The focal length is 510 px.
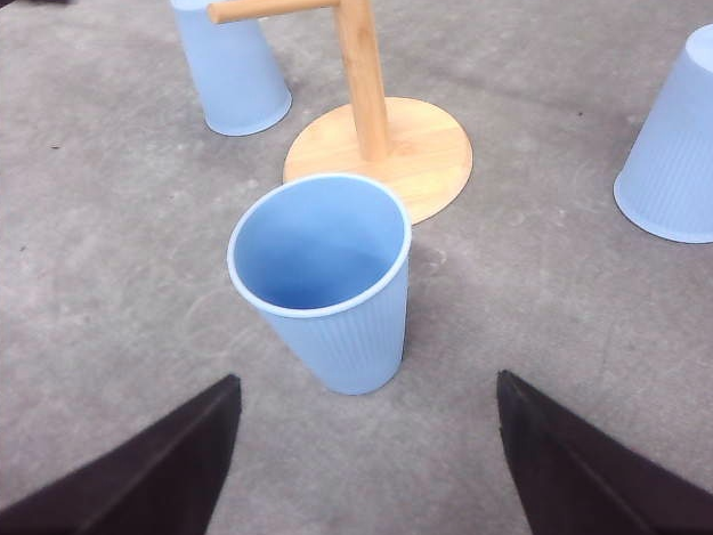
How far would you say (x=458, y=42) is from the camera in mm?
512

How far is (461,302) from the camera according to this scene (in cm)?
32.4

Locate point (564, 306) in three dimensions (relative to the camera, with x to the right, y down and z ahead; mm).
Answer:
(126, 24, 311)

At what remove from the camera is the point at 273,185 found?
0.422 meters

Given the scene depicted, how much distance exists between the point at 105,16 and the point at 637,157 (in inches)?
26.25

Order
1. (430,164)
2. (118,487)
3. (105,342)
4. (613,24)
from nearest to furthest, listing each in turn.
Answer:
1. (118,487)
2. (105,342)
3. (430,164)
4. (613,24)

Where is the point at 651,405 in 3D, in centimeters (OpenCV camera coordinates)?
(15.4, 7.2, 26.7)

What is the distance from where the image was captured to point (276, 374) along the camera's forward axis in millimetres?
313

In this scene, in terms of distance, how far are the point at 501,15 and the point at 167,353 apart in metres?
0.458

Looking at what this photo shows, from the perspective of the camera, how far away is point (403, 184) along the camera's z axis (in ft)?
1.254

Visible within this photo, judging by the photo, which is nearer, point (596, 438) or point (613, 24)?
point (596, 438)

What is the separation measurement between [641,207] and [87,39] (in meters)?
0.650

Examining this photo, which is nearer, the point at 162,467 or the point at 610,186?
the point at 162,467

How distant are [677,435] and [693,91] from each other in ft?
0.586

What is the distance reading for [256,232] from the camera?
250 millimetres

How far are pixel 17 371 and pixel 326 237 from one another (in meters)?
0.232

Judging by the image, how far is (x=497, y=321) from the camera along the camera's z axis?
1.023 feet

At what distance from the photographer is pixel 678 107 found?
28.3 centimetres

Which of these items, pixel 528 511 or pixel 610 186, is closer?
pixel 528 511

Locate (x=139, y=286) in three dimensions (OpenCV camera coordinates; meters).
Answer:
(-0.155, 0.014, 0.375)

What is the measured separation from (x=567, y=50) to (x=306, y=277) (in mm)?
353

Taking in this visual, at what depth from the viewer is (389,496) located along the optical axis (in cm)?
26.0

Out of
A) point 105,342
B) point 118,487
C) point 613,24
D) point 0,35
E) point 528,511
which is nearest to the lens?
point 118,487
